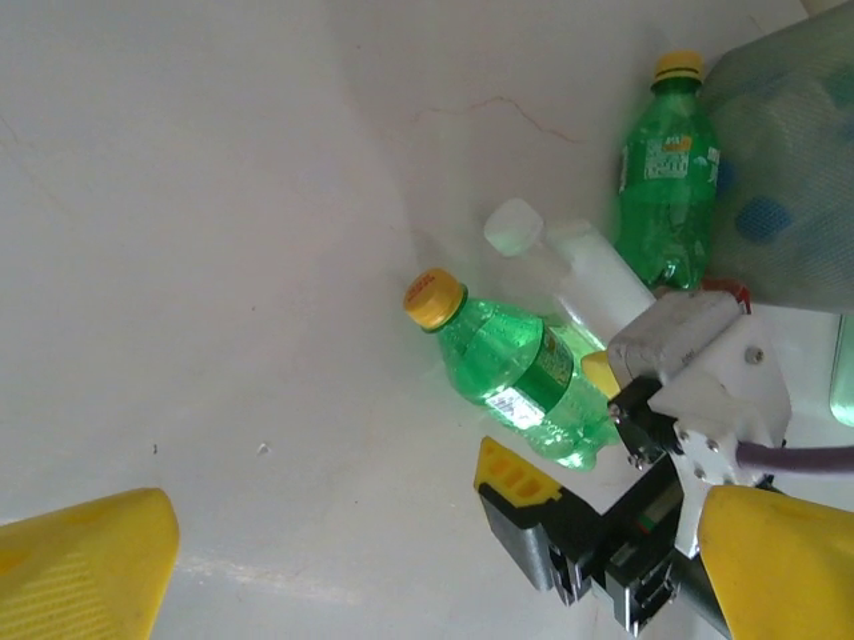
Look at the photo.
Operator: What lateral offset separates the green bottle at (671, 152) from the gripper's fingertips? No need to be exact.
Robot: right 15 cm
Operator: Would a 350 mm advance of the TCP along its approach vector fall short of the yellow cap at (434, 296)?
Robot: no
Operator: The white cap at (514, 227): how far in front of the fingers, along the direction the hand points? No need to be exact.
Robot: approx. 21 cm
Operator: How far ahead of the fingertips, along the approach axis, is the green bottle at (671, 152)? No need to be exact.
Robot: approx. 28 cm
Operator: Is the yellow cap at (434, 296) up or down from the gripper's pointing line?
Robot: down
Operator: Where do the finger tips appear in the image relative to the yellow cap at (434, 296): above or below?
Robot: below
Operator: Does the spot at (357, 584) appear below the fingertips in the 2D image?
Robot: yes
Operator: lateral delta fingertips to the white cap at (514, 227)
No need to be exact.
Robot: right 4 cm
